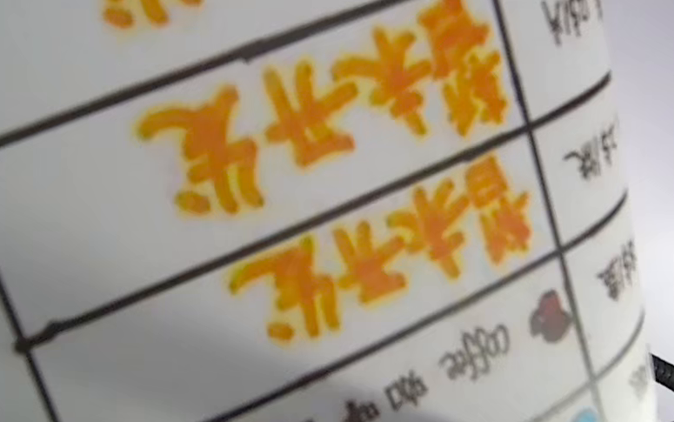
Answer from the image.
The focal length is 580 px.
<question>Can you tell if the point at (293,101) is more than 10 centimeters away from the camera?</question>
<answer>No</answer>
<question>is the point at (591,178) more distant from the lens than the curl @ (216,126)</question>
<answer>Yes</answer>
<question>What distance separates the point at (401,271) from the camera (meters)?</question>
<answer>Approx. 0.091 meters</answer>
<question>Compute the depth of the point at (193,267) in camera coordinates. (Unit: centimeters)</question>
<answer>Approx. 7.9 centimeters</answer>
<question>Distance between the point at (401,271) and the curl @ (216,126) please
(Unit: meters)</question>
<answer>Approx. 0.035 meters</answer>
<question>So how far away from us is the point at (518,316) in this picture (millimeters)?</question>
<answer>Approx. 99 millimeters</answer>
